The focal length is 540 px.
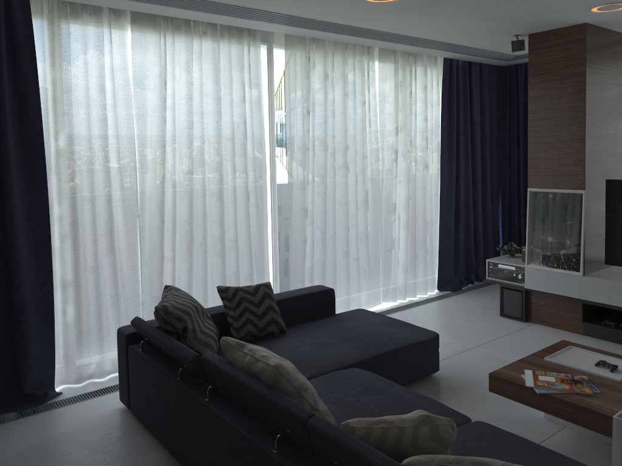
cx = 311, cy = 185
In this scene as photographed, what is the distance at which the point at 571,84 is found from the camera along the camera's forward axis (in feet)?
14.5

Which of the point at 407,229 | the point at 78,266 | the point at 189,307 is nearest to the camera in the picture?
the point at 189,307

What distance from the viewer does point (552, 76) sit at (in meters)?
4.53

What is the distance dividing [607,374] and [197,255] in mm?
2836

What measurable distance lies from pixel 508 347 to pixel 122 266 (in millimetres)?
2992

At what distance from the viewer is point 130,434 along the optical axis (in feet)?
9.81

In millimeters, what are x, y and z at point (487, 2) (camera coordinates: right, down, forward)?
(1204, -1246, 3662)

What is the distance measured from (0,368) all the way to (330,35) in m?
3.43

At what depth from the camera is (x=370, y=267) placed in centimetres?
520

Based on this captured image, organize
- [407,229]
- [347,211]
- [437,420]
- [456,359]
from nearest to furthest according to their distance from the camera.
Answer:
[437,420] < [456,359] < [347,211] < [407,229]

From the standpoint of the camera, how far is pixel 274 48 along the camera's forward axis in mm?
4717

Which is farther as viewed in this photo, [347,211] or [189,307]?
[347,211]

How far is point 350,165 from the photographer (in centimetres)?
508

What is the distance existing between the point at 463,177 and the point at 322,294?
108 inches

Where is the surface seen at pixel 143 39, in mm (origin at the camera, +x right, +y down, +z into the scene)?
(-1200, -1044, 3848)

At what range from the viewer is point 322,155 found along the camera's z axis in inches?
190

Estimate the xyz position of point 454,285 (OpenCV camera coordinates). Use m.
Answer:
(1.61, 1.13, 6.05)

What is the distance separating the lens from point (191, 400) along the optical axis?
2497 mm

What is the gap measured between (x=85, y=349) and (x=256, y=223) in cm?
157

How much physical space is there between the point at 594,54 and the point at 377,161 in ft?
6.74

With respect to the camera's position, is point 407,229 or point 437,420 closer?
point 437,420

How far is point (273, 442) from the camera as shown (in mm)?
2057
